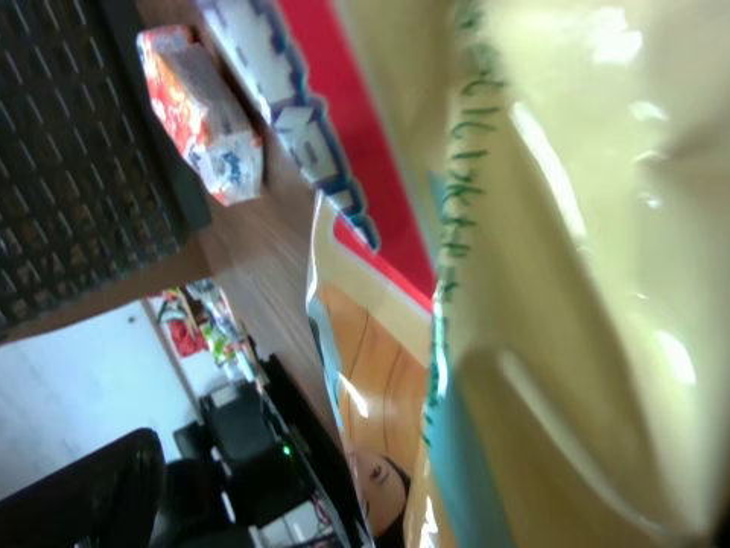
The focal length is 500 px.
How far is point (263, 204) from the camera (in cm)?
30.4
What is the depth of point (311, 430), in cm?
44.1
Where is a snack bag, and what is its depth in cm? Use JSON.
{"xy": [198, 111], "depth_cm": 23.7}
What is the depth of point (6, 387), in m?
2.123
